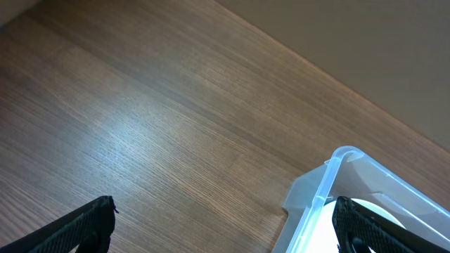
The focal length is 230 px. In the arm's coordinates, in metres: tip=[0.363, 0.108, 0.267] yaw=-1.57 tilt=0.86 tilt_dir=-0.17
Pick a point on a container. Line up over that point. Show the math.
Container: pixel (352, 176)
Spot straight below the gripper: (187, 215)
Gap right in the image ≈ 0.228 m
Gap up in the image ≈ 0.055 m
Image right, in the arm's axes = (cos(yaw), sin(yaw)) = (cos(-1.57), sin(-1.57)) = (0.001, -1.000)
Image up, in the arm's axes = (-sin(yaw), cos(yaw)) = (1.000, 0.001)
Move = gap right * image right + gap up * image up = 0.228 * (0.001, -1.000) + 0.055 * (1.000, 0.001) = (0.055, -0.228) m
Target = tip + move = (0.363, 0.108) + (0.055, -0.228) = (0.418, -0.120) m
Distance to move = sqrt(0.055^2 + (-0.228)^2) = 0.235 m
Already lined up (within 0.02 m)? 0.235 >= 0.02, so no
